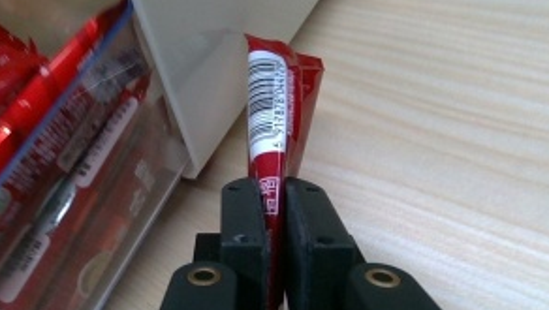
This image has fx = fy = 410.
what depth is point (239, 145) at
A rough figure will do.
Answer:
6 in
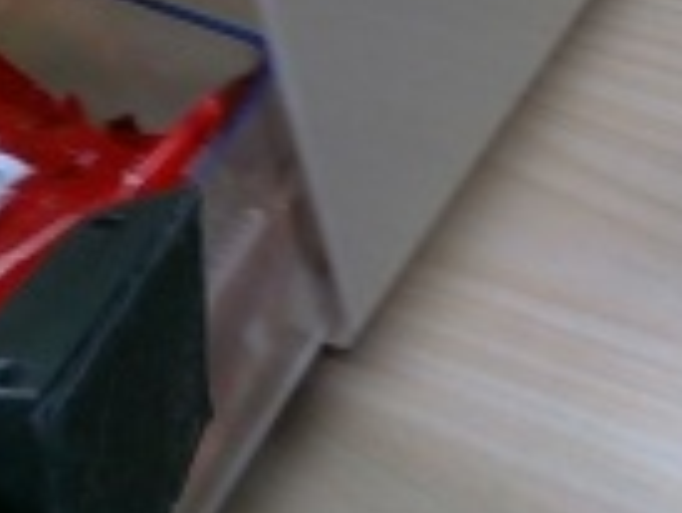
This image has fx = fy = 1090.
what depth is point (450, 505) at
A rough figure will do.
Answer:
7 in
